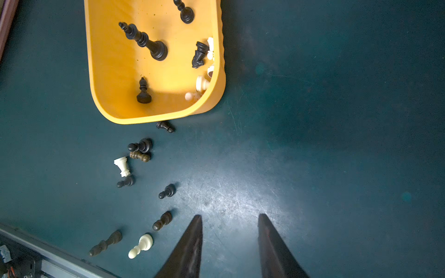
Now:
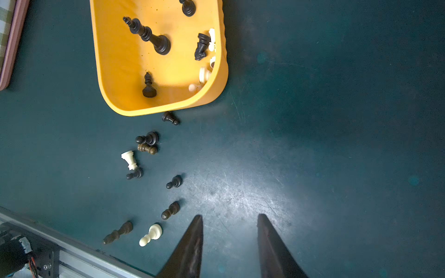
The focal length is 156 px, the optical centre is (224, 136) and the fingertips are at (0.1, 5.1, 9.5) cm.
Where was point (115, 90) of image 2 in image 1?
[108, 96]
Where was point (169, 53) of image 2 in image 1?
[165, 59]
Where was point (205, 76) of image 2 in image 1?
[202, 85]
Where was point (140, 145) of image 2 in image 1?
[133, 152]
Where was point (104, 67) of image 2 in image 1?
[97, 72]
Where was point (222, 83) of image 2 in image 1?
[220, 93]
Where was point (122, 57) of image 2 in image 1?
[116, 61]
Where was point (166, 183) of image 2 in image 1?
[159, 192]
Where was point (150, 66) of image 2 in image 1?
[146, 71]
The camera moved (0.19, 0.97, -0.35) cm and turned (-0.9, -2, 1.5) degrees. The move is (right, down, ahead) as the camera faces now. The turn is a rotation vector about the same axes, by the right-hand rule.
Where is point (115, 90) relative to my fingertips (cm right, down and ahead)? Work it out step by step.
Same point in image 1: (108, 96)
Lens distortion: small
Without the rotation = (108, 96) rotated by (0.9, 2, -1.5) degrees = (115, 97)
Parallax in y = 97 − 90 = 7 px, too small to triangulate
Estimated depth ≈ 20.7 cm
Right of the camera ≈ -14.5 cm
Down from the camera ≈ -5.8 cm
From the fingertips = (right, down, depth) − fingertips = (-14.5, -5.8, 20.7) − (0.1, 5.1, 9.5) = (-14.6, -10.9, 11.2) cm
Between the fingers? no
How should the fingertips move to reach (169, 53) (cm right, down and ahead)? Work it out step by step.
Same point in image 1: (165, 59)
Lens distortion: small
Without the rotation = (165, 59) rotated by (0.9, 2, -1.5) degrees = (169, 58)
Parallax in y = 58 − 53 = 5 px, too small to triangulate
Estimated depth ≈ 24.2 cm
Right of the camera ≈ -8.6 cm
Down from the camera ≈ -12.1 cm
From the fingertips = (right, down, depth) − fingertips = (-8.6, -12.1, 24.2) − (0.1, 5.1, 9.5) = (-8.7, -17.2, 14.7) cm
Between the fingers? no
